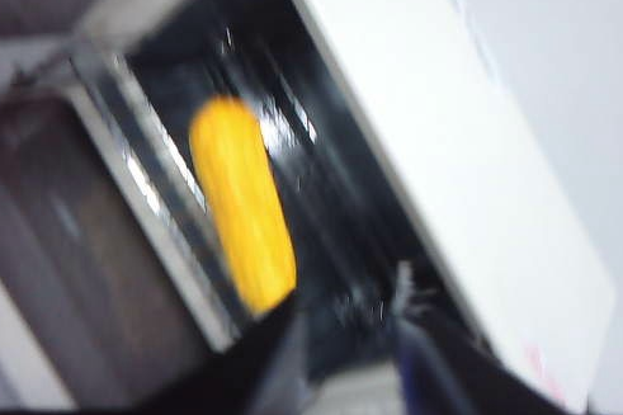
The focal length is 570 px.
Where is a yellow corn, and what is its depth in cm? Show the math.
Location: (227, 150)
Edge pixels: (212, 212), (277, 194)
Size in the image = √((277 − 212)² + (212 − 194)²) = 67 px
True size ≈ 3.8 cm
Distance = focal length × true size / size in the image = 570 × 3.8 / 67 = 32.3 cm
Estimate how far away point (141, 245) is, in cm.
38.9
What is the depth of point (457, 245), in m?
0.30
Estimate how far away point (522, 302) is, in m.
0.33
